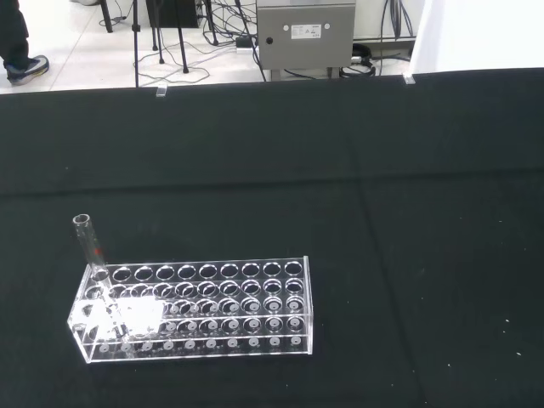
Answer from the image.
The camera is 50.1 cm above the work surface.
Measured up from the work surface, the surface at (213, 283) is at 5.6 cm.
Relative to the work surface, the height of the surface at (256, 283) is 5.8 cm.
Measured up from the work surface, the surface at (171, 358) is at 0.0 cm.
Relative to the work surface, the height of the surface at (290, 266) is 6.5 cm.
